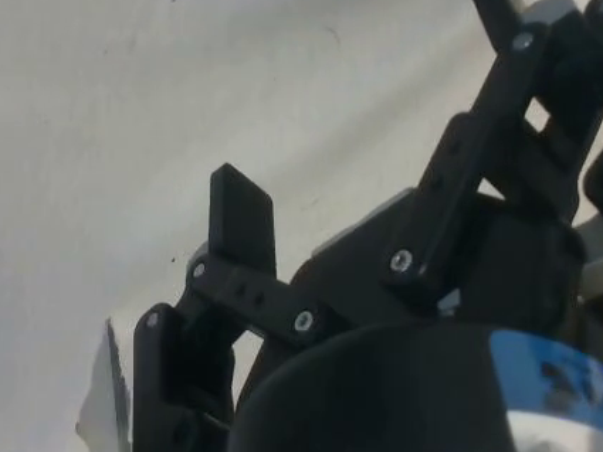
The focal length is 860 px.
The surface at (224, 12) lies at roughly 54cm from the camera.
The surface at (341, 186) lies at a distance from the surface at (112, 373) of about 23cm.
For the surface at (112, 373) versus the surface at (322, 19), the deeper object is the surface at (112, 373).
